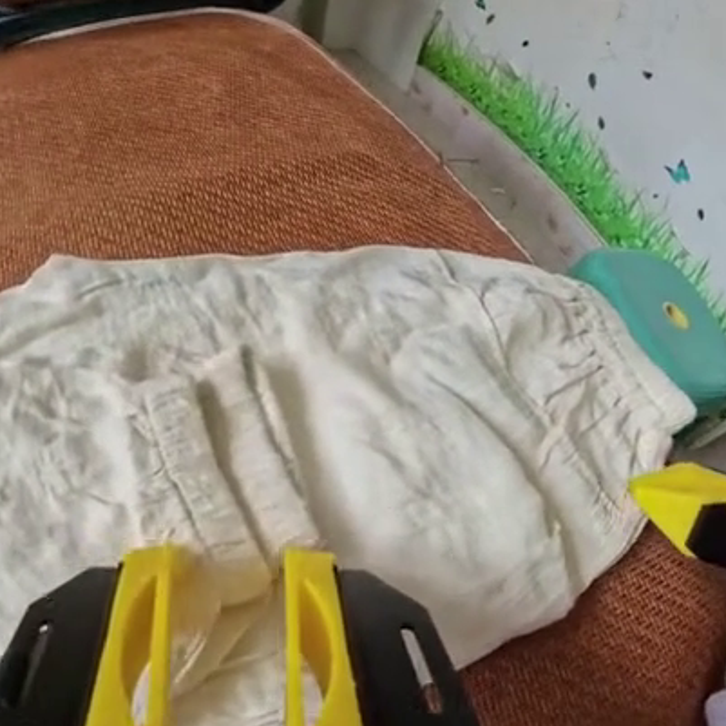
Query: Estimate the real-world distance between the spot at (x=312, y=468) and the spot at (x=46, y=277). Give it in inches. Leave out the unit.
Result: 9.5
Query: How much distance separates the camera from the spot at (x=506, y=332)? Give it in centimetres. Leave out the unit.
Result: 37.9
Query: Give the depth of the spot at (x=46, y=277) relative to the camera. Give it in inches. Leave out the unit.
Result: 13.2
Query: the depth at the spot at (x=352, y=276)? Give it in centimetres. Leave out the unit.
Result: 39.0
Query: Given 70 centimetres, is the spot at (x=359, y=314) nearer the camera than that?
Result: yes
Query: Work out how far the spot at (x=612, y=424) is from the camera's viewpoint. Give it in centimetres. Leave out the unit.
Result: 36.3
